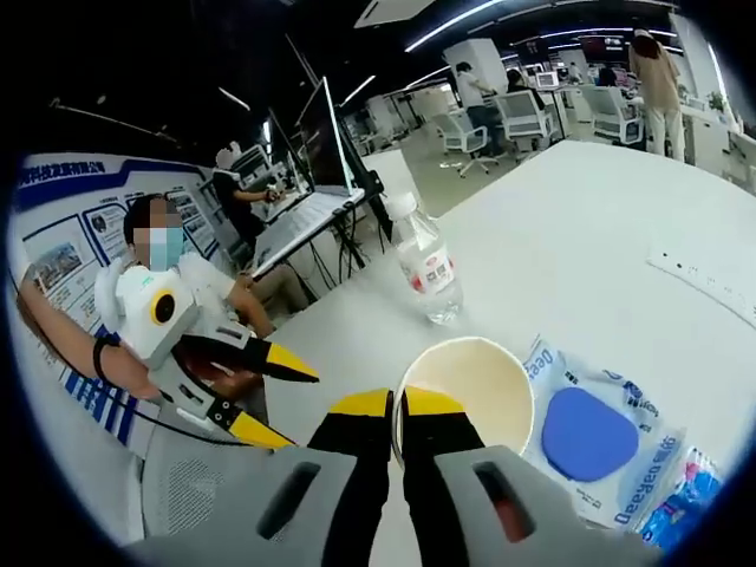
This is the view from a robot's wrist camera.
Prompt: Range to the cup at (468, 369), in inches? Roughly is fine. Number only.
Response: 5

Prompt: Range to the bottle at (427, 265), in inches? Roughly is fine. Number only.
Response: 10

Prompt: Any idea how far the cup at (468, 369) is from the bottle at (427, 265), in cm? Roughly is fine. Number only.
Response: 16

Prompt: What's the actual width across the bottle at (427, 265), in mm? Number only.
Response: 51

